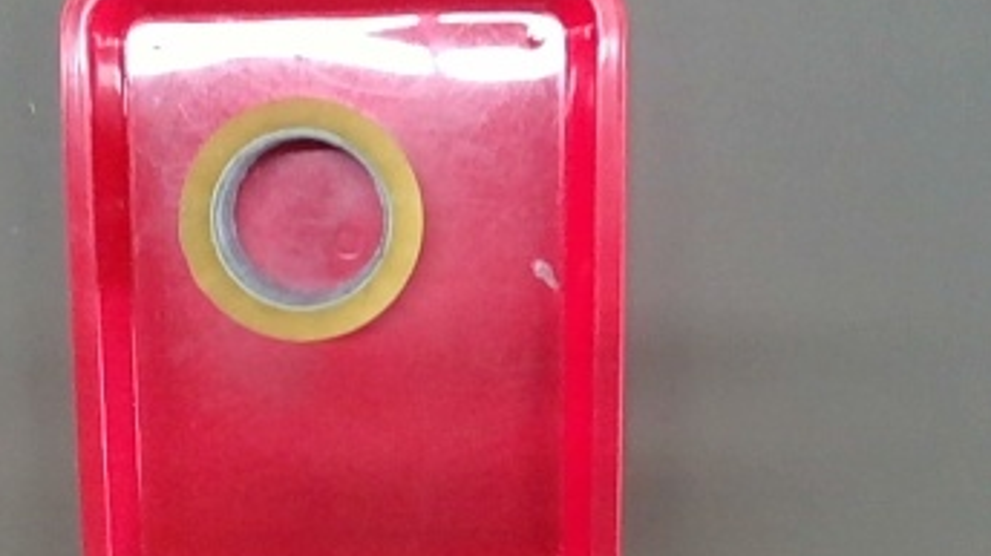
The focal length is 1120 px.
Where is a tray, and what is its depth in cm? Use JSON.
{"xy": [352, 473], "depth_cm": 57.3}
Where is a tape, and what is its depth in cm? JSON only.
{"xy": [298, 214], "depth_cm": 55.8}
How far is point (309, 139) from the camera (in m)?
0.553
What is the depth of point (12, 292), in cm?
56.5
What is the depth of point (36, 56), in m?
0.551
